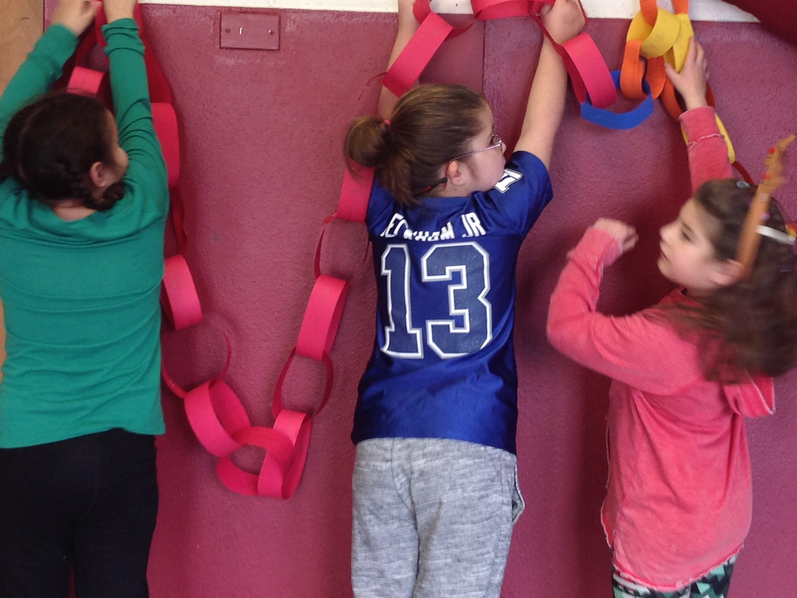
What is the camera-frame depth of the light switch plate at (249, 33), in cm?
189.2
